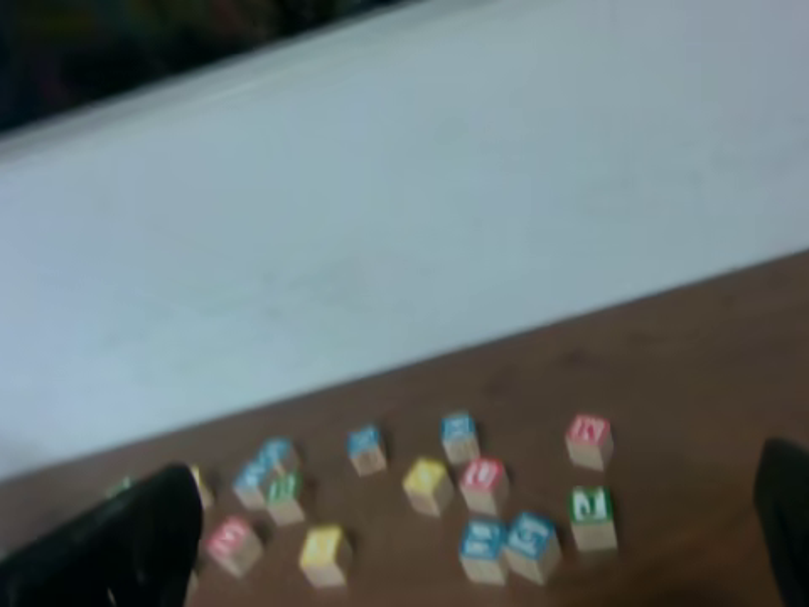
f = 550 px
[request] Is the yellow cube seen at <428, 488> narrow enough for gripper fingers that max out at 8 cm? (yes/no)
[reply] Yes.
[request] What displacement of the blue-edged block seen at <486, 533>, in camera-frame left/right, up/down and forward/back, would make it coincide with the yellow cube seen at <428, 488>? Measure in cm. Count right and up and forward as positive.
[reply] -4.6, 1.6, 5.5
